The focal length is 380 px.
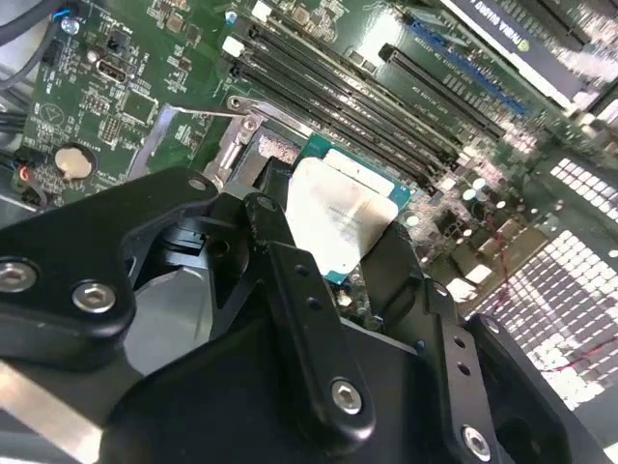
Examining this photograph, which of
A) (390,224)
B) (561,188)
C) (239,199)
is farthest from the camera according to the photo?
(561,188)

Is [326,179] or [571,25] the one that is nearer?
[326,179]

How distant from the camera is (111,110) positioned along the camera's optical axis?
21.5 cm

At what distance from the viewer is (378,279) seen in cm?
14.5

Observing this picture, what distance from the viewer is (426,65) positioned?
8.45 inches

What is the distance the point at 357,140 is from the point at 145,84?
12.6 centimetres

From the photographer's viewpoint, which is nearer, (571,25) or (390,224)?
(390,224)

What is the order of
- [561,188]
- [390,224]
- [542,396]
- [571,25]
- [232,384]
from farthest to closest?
[561,188] → [571,25] → [390,224] → [542,396] → [232,384]

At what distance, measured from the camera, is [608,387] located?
18.6 cm

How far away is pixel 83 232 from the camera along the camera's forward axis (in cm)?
7.5

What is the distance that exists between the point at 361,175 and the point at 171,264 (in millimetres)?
75

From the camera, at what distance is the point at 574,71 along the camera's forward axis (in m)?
0.22

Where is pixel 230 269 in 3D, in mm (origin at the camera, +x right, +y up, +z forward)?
(-22, -12, 111)

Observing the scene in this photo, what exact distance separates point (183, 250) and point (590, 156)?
22.5 cm

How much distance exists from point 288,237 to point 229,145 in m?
0.14

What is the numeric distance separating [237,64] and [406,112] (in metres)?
0.10

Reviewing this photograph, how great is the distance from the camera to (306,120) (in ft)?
0.74

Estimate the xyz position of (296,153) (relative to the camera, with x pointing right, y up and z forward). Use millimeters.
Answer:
(-7, 46, 234)

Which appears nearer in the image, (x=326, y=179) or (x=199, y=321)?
(x=326, y=179)

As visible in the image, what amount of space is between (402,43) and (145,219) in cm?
18.0

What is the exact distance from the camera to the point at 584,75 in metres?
0.23

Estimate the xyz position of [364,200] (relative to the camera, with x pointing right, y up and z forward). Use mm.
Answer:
(22, 11, 145)

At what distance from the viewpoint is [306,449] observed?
6.1cm
